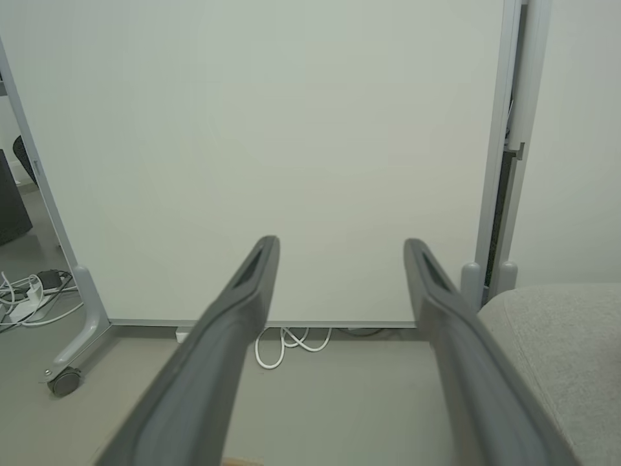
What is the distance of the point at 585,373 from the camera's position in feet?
0.86

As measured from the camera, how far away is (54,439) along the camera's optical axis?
2.196ft

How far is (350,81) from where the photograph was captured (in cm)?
57.2

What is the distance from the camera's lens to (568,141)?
53.9 cm

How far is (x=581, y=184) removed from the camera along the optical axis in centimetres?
56.3

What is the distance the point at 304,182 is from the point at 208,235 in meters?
0.26

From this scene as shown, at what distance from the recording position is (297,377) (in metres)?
0.75

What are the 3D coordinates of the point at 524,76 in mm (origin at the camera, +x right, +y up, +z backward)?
(381, 281, -518)

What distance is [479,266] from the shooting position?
67.0cm

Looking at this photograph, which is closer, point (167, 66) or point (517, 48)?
point (517, 48)

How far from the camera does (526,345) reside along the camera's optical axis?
12.75 inches

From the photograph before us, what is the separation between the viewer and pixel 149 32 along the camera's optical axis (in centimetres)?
60.0

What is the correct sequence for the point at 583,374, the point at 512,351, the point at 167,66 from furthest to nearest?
the point at 167,66 → the point at 512,351 → the point at 583,374

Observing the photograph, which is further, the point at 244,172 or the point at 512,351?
the point at 244,172

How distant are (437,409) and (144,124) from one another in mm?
837

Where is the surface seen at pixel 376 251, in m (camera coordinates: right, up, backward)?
(0.148, -0.041, -0.700)

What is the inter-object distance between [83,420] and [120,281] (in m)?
0.31

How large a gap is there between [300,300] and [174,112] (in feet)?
1.61

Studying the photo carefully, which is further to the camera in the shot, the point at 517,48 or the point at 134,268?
the point at 134,268

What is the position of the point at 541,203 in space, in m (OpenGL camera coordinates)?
(0.472, 0.060, -0.595)

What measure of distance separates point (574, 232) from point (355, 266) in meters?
0.48

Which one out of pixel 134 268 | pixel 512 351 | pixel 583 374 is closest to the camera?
pixel 583 374

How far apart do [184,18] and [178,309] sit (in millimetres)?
655
